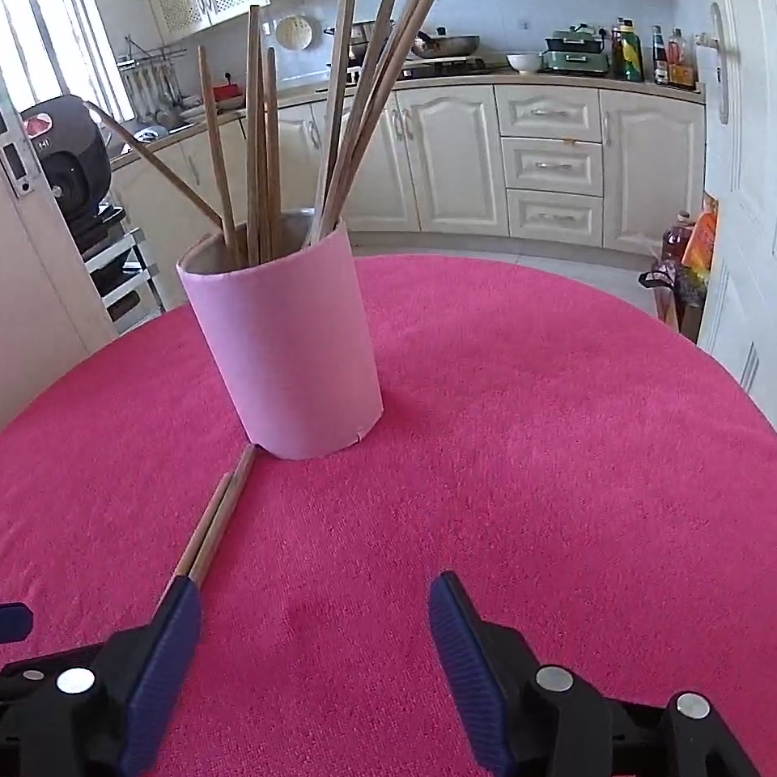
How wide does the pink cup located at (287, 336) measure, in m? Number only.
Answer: 0.073
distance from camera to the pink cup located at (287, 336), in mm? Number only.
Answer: 210
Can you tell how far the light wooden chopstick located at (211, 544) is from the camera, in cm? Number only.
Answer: 22.6
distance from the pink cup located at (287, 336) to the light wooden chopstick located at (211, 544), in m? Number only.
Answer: 0.100
